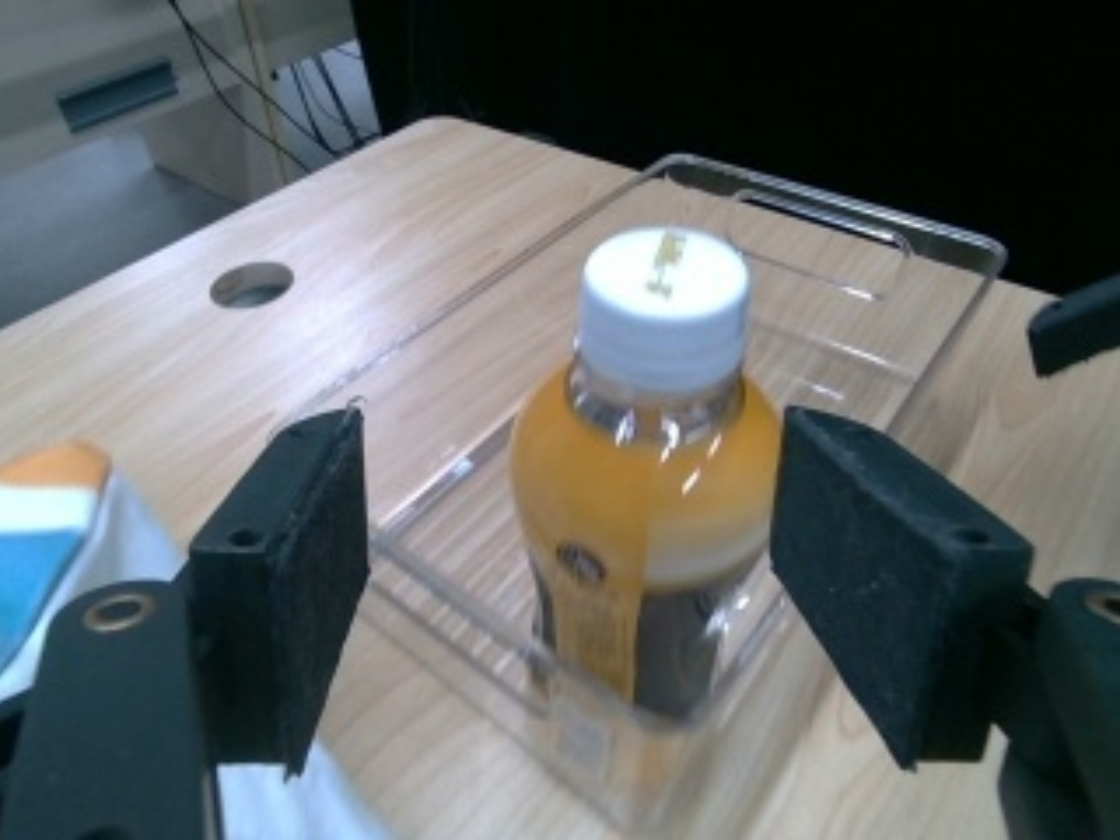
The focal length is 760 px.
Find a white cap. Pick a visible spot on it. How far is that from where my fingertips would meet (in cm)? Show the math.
Where the fingertips would meet: at (564, 463), depth ≈ 11.2 cm
White cap: at (666, 281), depth ≈ 13.1 cm
Forward = object depth - fingertip depth = 13.1 - 11.2 = 1.9 cm
Right of the fingertips ≈ 2.0 cm
Down from the fingertips ≈ -3.0 cm
Straight-line distance = sqrt(forward^2 + right^2 + down^2) = sqrt(1.9^2 + 2.0^2 + (-3.0)^2) = 4.1 cm
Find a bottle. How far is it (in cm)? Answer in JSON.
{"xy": [645, 439], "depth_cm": 14.2}
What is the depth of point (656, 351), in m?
0.130
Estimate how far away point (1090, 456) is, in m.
0.319
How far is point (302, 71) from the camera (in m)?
1.653
